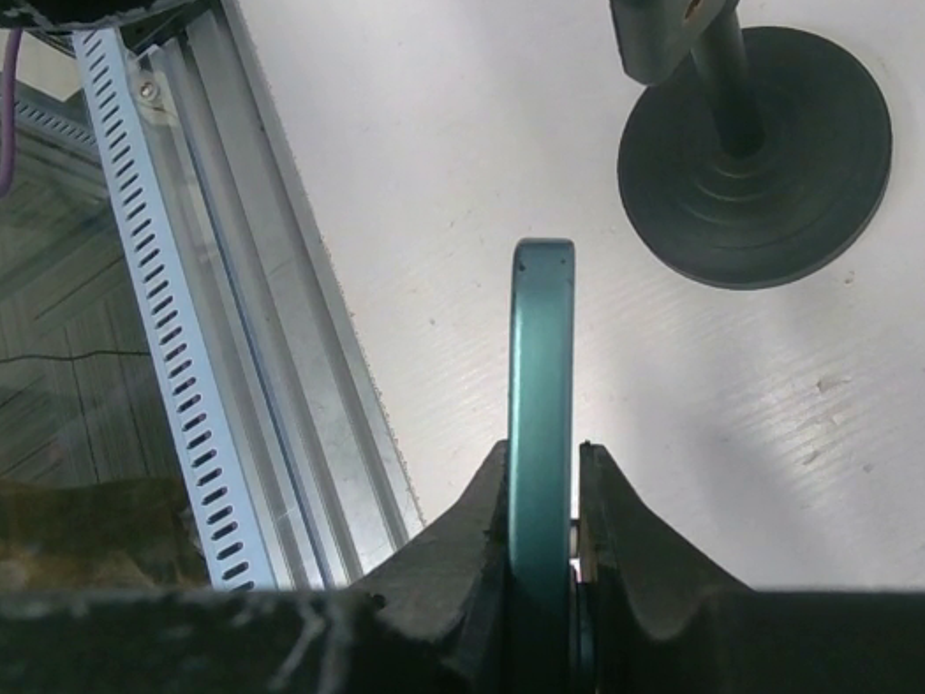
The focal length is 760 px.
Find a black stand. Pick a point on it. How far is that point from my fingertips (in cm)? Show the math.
Where the fingertips would meet: at (555, 460), depth ≈ 14.9 cm
Black stand: at (754, 159), depth ≈ 30.7 cm
Ahead = object depth − fingertip depth = 30.7 − 14.9 = 15.8 cm
Right of the fingertips ≈ 7.9 cm
Down from the fingertips ≈ -10.3 cm
Total distance = √(ahead² + right² + down²) = √(15.8² + 7.9² + (-10.3)²) = 20.4 cm
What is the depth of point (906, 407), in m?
0.291
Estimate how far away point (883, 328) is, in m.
0.298
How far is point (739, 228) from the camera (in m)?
0.309
